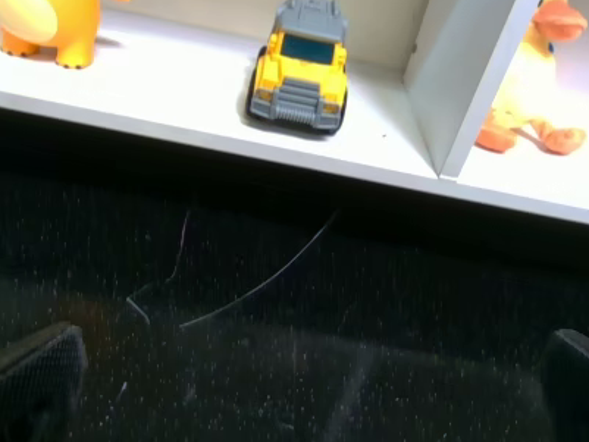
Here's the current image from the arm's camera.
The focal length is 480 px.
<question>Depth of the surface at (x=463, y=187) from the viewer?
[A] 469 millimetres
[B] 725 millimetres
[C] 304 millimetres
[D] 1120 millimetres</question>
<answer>[C]</answer>
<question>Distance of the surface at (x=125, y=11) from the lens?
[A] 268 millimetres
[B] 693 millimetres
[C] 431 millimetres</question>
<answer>[C]</answer>
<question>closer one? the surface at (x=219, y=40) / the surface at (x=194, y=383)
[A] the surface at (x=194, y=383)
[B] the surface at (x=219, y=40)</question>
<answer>[A]</answer>
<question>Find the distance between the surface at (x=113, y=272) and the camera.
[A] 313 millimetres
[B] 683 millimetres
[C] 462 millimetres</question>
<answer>[A]</answer>
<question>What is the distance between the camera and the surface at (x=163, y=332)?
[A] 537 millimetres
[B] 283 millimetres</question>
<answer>[B]</answer>
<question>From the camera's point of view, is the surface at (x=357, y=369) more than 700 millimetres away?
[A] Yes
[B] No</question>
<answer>[B]</answer>
